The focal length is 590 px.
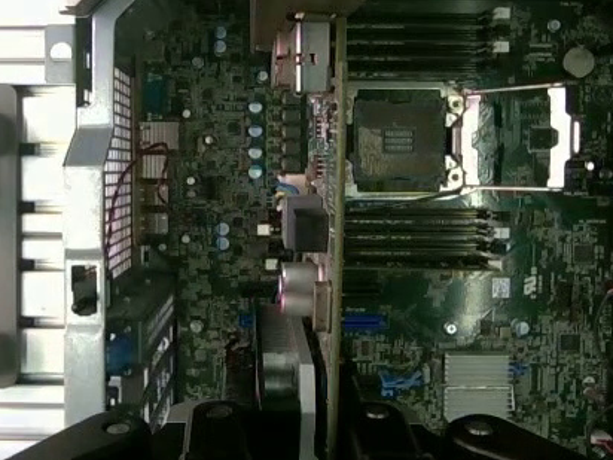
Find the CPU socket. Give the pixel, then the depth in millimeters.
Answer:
(405,140), 376 millimeters

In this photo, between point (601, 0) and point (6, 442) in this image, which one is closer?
point (601, 0)

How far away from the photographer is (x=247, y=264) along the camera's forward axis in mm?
380

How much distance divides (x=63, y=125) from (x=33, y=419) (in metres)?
0.204

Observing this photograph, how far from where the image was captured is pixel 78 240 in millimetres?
225

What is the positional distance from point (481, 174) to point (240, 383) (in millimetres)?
287

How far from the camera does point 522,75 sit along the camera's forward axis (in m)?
0.378

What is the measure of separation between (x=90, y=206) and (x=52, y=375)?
226mm

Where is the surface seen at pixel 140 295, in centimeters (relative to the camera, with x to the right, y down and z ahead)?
(-9.0, 3.5, 31.5)

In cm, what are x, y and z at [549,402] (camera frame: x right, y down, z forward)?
(15.8, 11.2, 40.1)

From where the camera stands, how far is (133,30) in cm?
27.8

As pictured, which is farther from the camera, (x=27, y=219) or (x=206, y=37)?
(x=27, y=219)

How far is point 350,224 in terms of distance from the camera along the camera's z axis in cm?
37.9

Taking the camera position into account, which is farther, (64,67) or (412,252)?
(412,252)

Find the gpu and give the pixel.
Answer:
(323, 200)

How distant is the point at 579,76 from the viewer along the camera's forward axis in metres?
0.375

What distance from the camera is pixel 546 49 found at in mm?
377

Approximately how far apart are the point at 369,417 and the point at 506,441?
2.4 centimetres

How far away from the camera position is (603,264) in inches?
15.52
